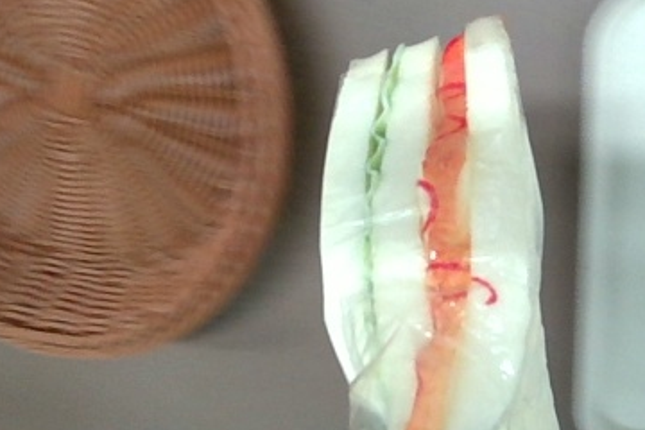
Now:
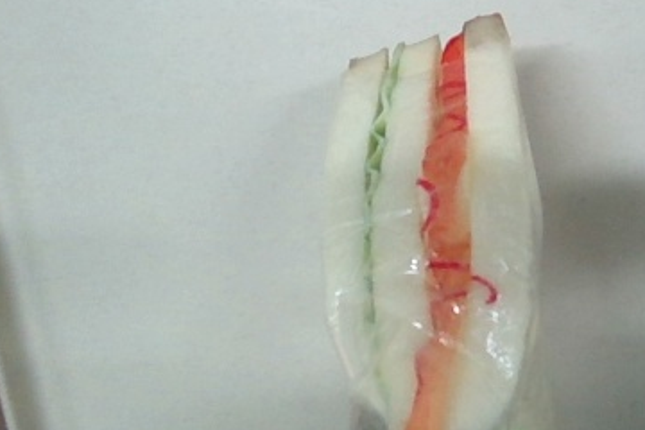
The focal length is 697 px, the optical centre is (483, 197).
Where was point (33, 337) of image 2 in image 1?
[595, 307]
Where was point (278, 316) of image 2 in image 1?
out of view
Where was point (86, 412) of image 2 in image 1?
[621, 364]
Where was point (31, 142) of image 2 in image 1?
[635, 174]
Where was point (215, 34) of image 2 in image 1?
out of view
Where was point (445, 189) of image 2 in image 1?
moved
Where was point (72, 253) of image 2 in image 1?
[643, 254]
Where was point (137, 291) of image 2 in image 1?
out of view
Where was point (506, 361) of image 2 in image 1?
moved
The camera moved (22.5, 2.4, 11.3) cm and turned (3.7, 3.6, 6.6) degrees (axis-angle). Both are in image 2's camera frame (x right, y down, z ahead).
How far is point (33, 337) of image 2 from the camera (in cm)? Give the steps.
Same point in image 1: (595, 307)
Lens distortion: small
Corrected for the turn = (595, 307) rotated by (-3.7, -3.6, -6.6) degrees = (566, 341)
Shift in x = 566 - 33 = 533 px
Pixels from centre = 566 - 483 = 83 px
Depth = (focal length · move right - pixels from centre · move ahead) / shift = (697 · 22.5 - 83 · 11.3) / 533 = (15682.5 - 937.9) / 533 = 14744.6 / 533 = 27.7 cm
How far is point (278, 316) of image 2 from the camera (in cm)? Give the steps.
Same point in image 1: out of view, so can't triangulate
Depth by eye ≈ 26.2 cm
